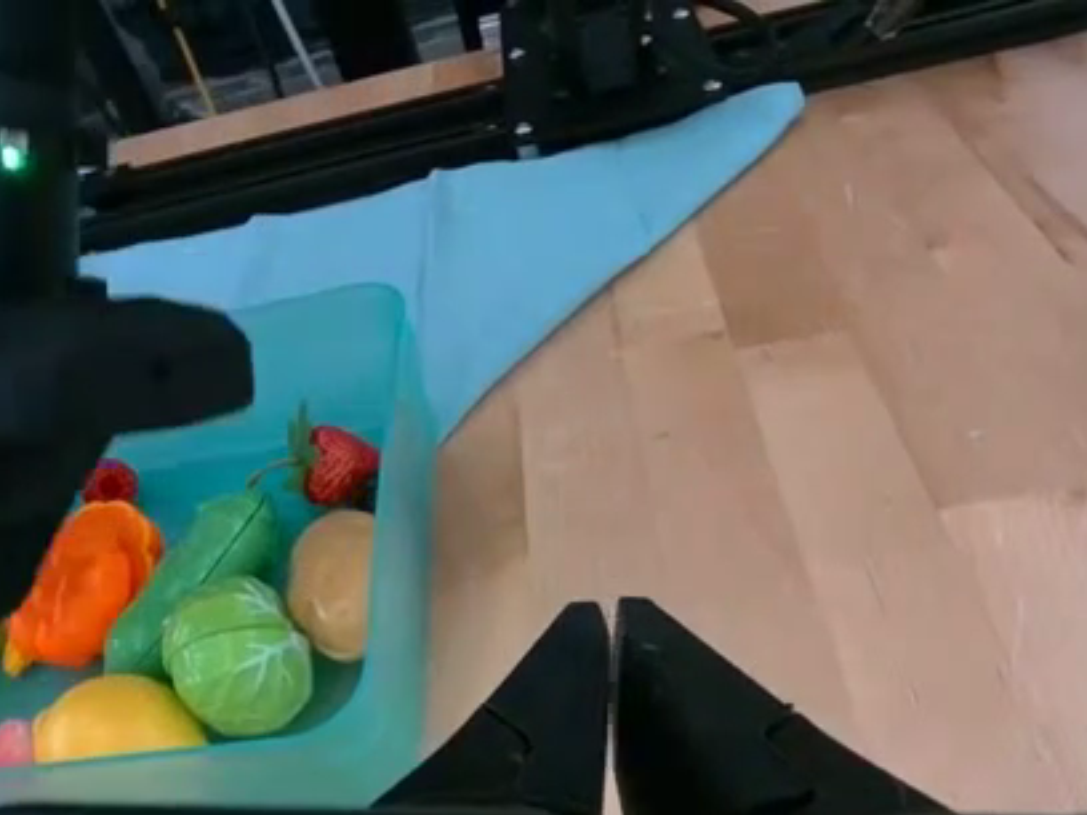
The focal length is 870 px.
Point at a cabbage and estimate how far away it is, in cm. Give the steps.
Pixel: (241, 653)
Edges: (177, 690), (296, 630)
Apparent size = √((296 − 177)² + (690 − 630)²) = 133 px
Physical size ≈ 3.8 cm
Depth = focal length × physical size / apparent size = 870 × 3.8 / 133 = 24.9 cm
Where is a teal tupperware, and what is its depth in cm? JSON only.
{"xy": [371, 360], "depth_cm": 35.0}
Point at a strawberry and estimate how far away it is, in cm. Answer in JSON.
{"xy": [337, 464], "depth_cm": 32.5}
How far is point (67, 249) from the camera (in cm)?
20.0
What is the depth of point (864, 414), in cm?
32.2
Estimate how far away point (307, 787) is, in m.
0.231
